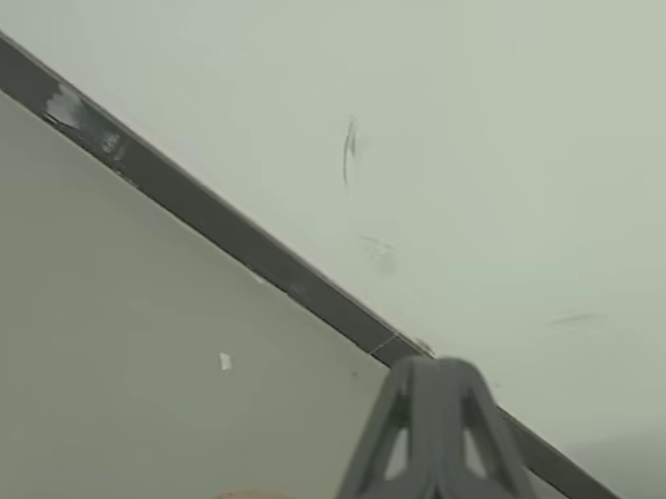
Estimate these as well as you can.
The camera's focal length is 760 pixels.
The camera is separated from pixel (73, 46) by 643mm.
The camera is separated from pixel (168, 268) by 676mm.
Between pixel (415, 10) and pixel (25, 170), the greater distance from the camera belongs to pixel (25, 170).
